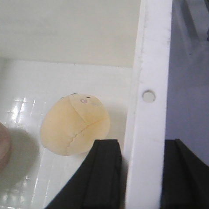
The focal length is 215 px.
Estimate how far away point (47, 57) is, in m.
0.335
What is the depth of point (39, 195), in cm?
29.5
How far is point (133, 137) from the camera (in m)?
0.091
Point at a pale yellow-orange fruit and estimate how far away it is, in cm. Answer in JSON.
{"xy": [74, 125], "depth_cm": 26.6}
